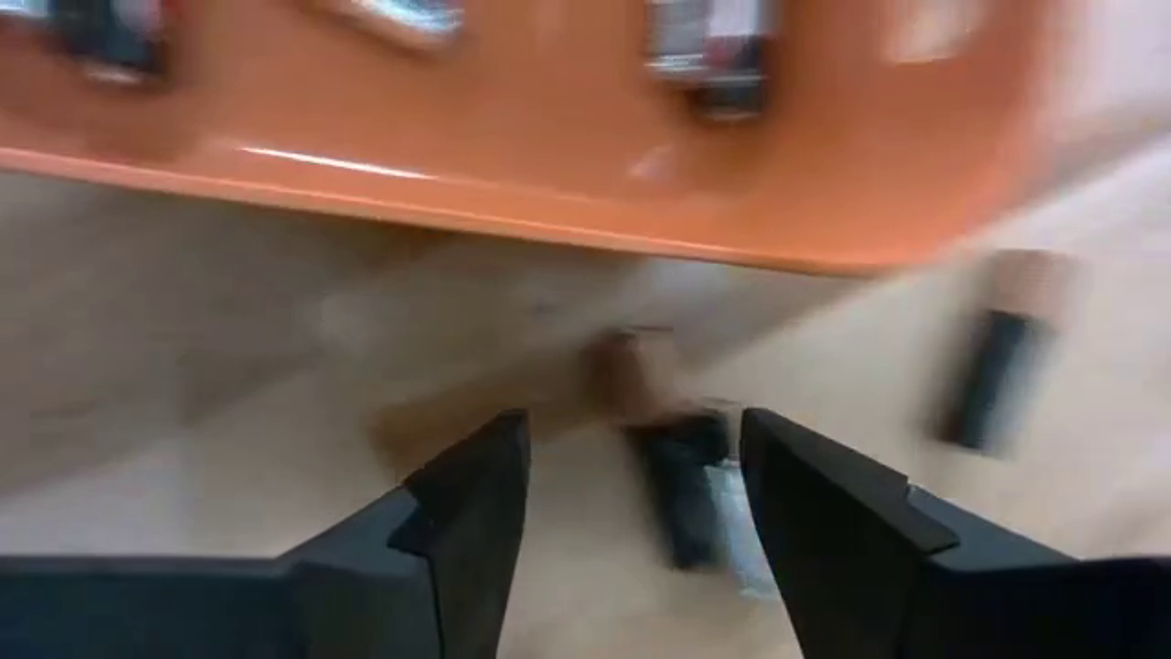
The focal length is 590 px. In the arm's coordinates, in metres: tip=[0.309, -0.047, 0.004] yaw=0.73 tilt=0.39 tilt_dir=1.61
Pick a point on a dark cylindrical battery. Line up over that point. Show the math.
Dark cylindrical battery: at (676, 486)
Where the gripper would land: (616, 421)
Gap right in the image ≈ 0.011 m
Gap up in the image ≈ -0.013 m
Image right, in the arm's axes = (cos(yaw), sin(yaw)) = (cos(0.73), sin(0.73)) = (0.745, 0.667)
Image up, in the arm's axes = (-sin(yaw), cos(yaw)) = (-0.667, 0.745)
Move = gap right × image right + gap up × image up = 0.011 × (0.745, 0.667) + (-0.013) × (-0.667, 0.745) = (0.017, -0.002) m
New position = tip + move = (0.309, -0.047) + (0.017, -0.002) = (0.326, -0.049) m
Length of the move = √(0.017² + (-0.002)²) = 0.017 m
Lined up already (within 0.02 m)? 0.017 < 0.02, so yes
